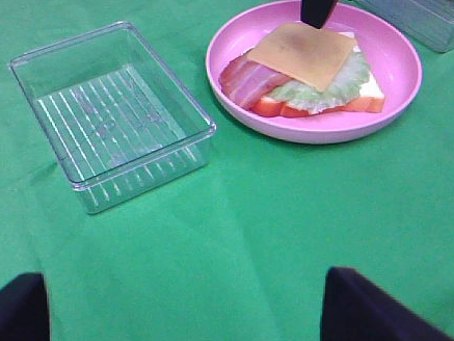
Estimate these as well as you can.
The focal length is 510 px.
What advance is still needed to bring the fingertips level with the sandwich @ (311, 75)? Round it. Write numbers in words.
Answer:
forty centimetres
You're trying to reach the sandwich @ (311, 75). Move left or right?
Answer:
right
What's the horizontal offset of the ribbed tub @ (111, 116) from the tool tip in this view? Round it. Write numbers in words.
Answer:
seven centimetres to the left
If we only count the gripper's forward direction, how far is the ribbed tub @ (111, 116) from the fingertips? Round it. Write numbers in words.
Answer:
forty centimetres
